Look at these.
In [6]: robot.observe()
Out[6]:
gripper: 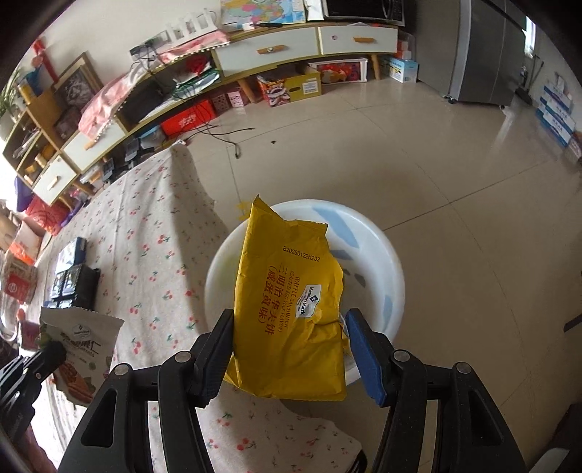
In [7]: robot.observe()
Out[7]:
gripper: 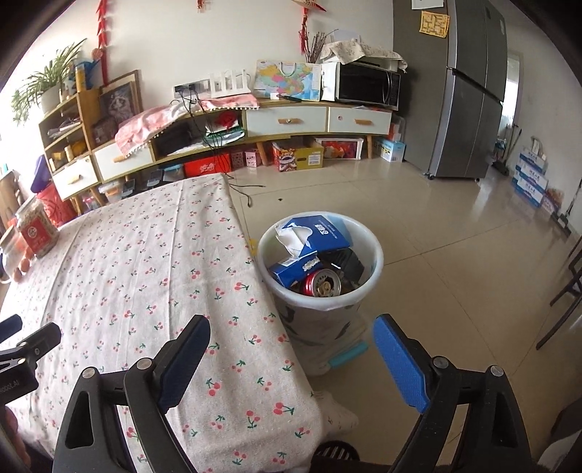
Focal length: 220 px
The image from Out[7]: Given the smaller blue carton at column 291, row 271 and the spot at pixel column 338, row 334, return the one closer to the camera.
smaller blue carton at column 291, row 271
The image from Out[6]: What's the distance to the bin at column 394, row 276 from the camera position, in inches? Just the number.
7.1
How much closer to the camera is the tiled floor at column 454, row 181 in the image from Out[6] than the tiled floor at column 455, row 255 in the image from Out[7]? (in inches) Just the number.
6.9
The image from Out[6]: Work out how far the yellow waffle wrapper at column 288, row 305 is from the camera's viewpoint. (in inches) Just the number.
4.6
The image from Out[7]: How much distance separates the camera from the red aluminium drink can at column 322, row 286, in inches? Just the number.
11.2
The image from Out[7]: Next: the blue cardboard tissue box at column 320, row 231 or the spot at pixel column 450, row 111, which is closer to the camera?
blue cardboard tissue box at column 320, row 231
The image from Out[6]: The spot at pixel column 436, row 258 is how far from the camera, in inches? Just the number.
19.2
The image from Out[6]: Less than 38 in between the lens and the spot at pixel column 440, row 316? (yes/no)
Yes
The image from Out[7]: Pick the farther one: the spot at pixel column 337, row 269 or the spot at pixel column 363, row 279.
spot at pixel column 363, row 279
